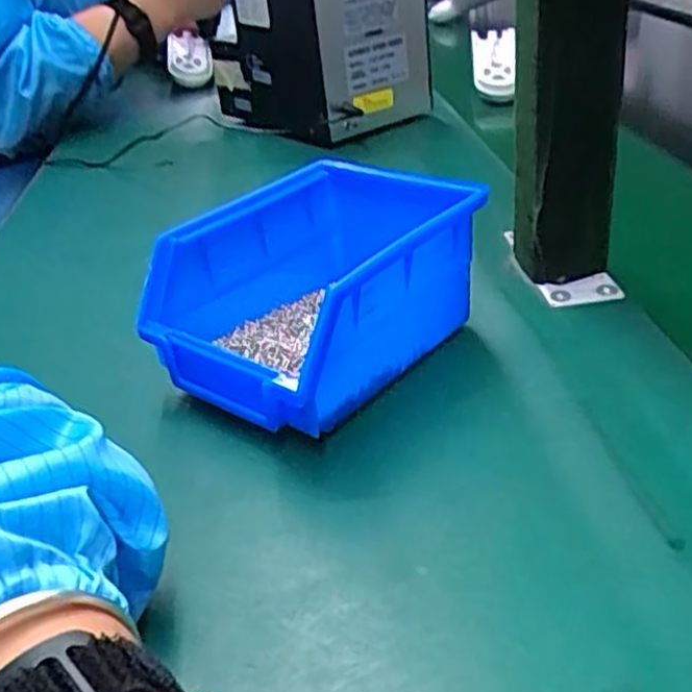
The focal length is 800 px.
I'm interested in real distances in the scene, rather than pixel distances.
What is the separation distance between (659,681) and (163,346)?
242mm

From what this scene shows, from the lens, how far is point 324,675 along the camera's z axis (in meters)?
0.247

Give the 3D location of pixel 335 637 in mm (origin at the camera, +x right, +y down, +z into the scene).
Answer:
(-3, 94, 259)

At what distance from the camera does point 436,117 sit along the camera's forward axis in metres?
0.729

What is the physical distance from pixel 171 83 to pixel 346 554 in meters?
0.773

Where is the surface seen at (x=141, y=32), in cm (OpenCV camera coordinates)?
(-20.6, -31.5, 80.4)

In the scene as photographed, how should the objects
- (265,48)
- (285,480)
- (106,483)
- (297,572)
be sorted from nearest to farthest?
(106,483) → (297,572) → (285,480) → (265,48)

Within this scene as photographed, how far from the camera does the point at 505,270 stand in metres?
0.463

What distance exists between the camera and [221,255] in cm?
39.4

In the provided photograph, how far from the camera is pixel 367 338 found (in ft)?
1.140

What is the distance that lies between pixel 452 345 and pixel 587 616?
0.566ft

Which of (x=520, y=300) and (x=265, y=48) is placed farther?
(x=265, y=48)

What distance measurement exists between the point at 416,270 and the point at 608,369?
0.329 ft

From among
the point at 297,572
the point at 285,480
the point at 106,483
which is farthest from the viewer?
the point at 285,480

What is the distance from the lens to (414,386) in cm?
37.1

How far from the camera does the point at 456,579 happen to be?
27.8 centimetres

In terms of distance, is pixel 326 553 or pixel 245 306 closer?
pixel 326 553

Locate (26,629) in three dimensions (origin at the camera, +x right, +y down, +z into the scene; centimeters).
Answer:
(-8.1, 7.2, 20.7)

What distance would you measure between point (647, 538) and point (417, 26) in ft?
1.790

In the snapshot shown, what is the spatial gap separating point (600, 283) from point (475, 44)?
0.539 meters

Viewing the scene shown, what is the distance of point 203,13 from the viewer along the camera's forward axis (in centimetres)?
85.1

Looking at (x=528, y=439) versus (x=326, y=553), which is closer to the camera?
(x=326, y=553)

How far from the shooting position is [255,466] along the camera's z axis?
342 mm
